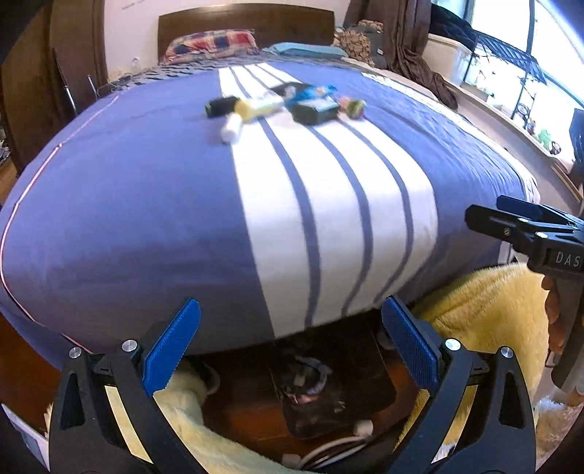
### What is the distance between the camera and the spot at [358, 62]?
I'd say 49.0 inches.

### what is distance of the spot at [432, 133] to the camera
Estimated at 12.2 inches.

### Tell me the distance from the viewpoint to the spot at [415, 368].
I'd estimate 2.6 inches.

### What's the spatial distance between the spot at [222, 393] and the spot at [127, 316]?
Somewhere around 17.0 inches.

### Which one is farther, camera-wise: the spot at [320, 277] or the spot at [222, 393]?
The spot at [222, 393], it's more distant.

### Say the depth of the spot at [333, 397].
Somewhere near 17.5 inches.

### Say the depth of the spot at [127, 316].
It's 6.3 inches away.

